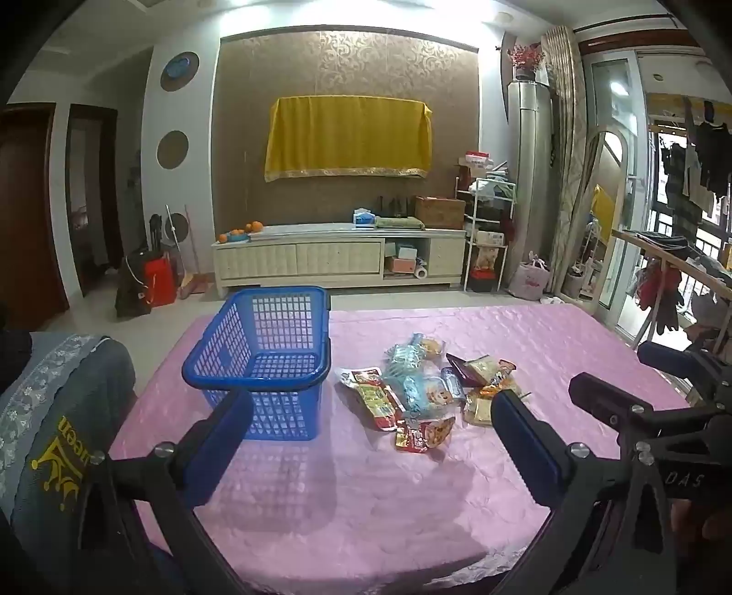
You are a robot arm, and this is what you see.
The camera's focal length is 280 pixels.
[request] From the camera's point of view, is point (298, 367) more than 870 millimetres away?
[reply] No
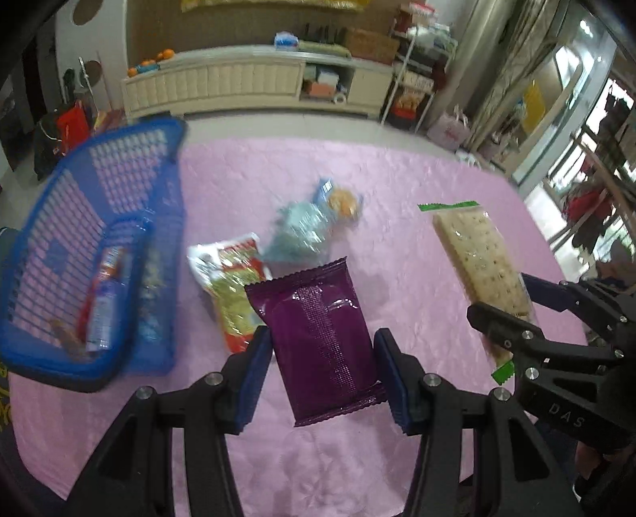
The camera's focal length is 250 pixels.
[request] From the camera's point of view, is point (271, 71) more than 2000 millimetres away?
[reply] No
